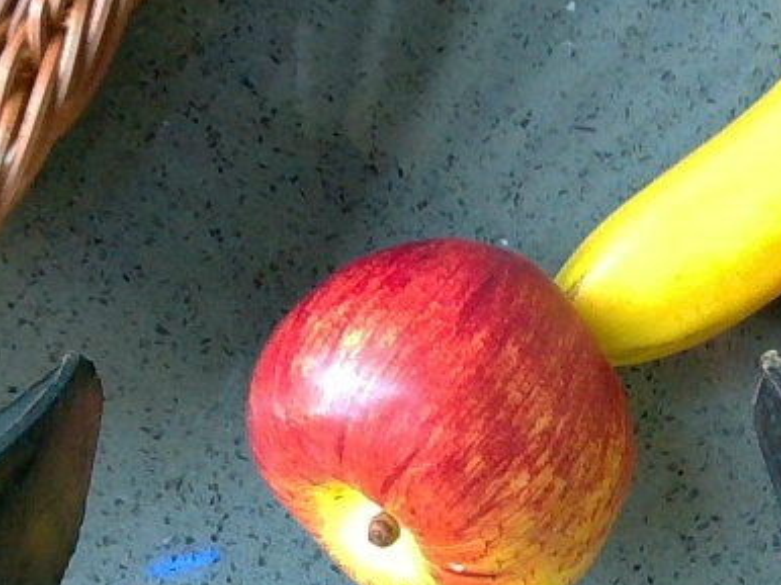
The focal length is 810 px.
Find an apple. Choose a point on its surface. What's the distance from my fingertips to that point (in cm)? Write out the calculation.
Where the fingertips would meet: pixel (417, 385), depth ≈ 10.2 cm
Apple: pixel (440, 422), depth ≈ 13.0 cm
Ahead = object depth − fingertip depth = 13.0 − 10.2 = 2.8 cm
Right of the fingertips ≈ 0.6 cm
Down from the fingertips ≈ 1.2 cm
Distance = √(ahead² + right² + down²) = √(2.8² + 0.6² + 1.2²) = 3.1 cm
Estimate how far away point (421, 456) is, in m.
0.130
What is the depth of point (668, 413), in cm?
20.6
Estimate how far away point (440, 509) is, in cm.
13.0
